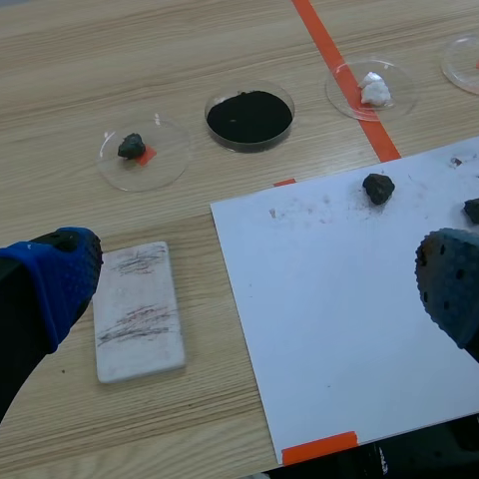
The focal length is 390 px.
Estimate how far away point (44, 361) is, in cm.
28.9
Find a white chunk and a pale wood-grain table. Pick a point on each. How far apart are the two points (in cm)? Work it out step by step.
White chunk: pixel (375, 90), depth ~ 38.3 cm
Pale wood-grain table: pixel (2, 131), depth ~ 40.6 cm
Difference across the image ~ 38.1 cm
Depth difference = 40.6 - 38.3 = 2.3 cm
Total distance = sqrt(difference across the image**2 + depth difference**2) = sqrt(38.1**2 + 2.3**2) = 38.2 cm
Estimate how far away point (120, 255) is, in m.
0.311
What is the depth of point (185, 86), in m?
0.421
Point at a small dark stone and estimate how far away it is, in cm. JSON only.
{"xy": [132, 147], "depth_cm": 36.2}
